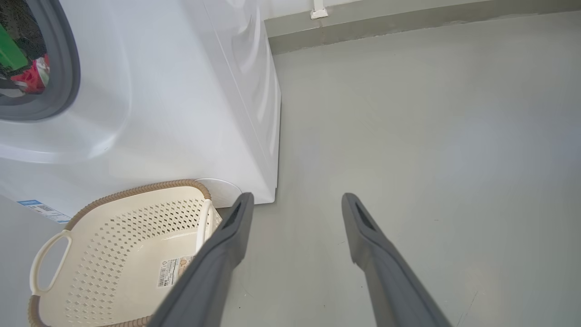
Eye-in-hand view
Estimate the depth separation of pixel (279, 107) relative to pixel (490, 247).
Options: 0.206m | 0.477m | 0.314m | 0.725m
0.314m
Give me the depth of the washing machine at pixel (181, 90).
Options: 0.264m | 0.457m
0.264m
Which would the camera see as farther away: pixel (60, 81) or pixel (177, 218)?
Options: pixel (60, 81) | pixel (177, 218)
pixel (177, 218)
I need to know: is pixel (450, 150) over 0.28m from the camera?
Options: No | Yes
Yes
Of pixel (350, 280) and pixel (312, 18), which has the smaller depth?
Options: pixel (350, 280) | pixel (312, 18)
pixel (350, 280)
